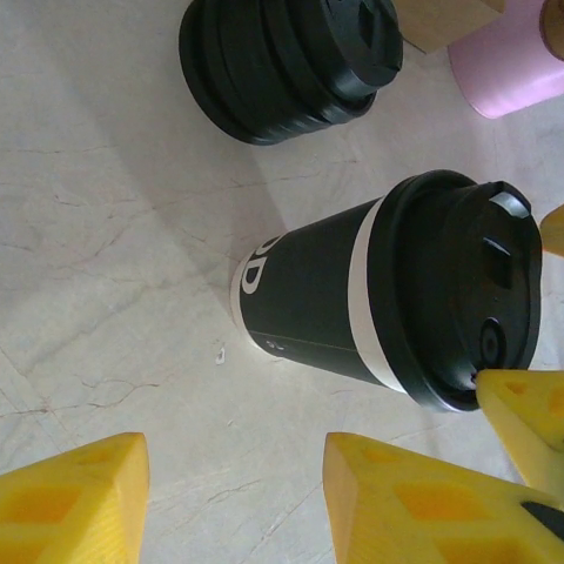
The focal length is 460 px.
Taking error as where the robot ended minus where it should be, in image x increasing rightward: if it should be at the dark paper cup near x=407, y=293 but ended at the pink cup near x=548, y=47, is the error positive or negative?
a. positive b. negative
a. positive
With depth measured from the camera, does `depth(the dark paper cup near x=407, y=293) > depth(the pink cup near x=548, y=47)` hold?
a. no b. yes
a. no
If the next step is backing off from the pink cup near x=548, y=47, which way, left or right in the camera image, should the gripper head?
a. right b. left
b. left
